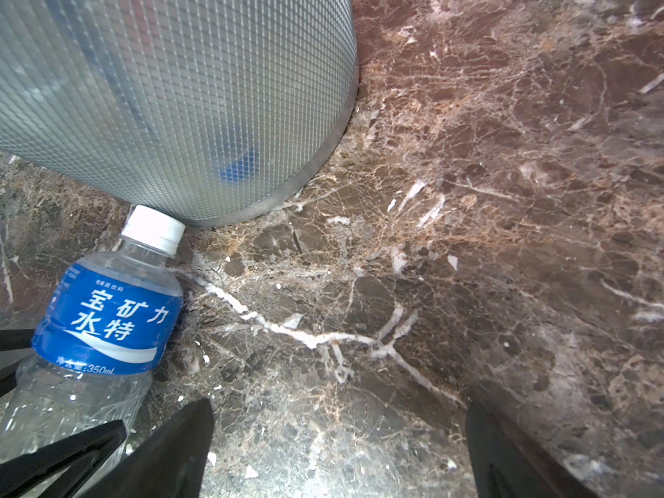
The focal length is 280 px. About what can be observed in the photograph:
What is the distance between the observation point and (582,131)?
15.9 centimetres

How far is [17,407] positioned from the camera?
14.4cm

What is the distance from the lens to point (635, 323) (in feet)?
0.424

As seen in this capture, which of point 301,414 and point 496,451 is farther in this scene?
point 301,414

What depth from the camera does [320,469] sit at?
151mm

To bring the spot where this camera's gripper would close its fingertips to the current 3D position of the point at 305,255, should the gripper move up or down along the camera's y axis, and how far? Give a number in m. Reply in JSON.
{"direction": "up", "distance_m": 0.049}

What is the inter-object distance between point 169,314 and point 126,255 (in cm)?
4.1

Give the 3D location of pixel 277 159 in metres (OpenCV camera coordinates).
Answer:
(-0.033, -0.050, 0.173)

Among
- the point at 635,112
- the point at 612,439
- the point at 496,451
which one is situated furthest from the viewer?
the point at 635,112

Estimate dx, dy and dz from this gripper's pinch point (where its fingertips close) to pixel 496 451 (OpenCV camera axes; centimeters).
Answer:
(4.3, -0.4, -2.2)

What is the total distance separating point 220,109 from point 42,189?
0.966ft

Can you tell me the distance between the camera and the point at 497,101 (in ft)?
0.585

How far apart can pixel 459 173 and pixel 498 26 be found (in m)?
0.106

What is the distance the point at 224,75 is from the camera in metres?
0.120

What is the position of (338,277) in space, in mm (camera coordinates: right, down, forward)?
(4, 17, 178)

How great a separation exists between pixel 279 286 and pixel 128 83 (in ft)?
0.399

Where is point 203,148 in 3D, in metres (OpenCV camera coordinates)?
(-0.064, -0.046, 0.140)

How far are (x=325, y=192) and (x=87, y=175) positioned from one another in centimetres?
13.1

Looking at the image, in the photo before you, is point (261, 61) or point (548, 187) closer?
point (261, 61)

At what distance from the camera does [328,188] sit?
197mm

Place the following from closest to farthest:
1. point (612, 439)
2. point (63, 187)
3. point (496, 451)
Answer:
point (496, 451)
point (612, 439)
point (63, 187)

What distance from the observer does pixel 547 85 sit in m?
0.172

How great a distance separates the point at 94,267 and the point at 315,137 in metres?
0.144

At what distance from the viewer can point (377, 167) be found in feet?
0.624

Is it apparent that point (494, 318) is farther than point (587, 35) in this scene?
No

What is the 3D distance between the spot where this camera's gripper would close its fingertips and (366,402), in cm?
6.9

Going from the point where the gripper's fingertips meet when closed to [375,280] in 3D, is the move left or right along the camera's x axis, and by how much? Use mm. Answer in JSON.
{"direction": "right", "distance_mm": 26}
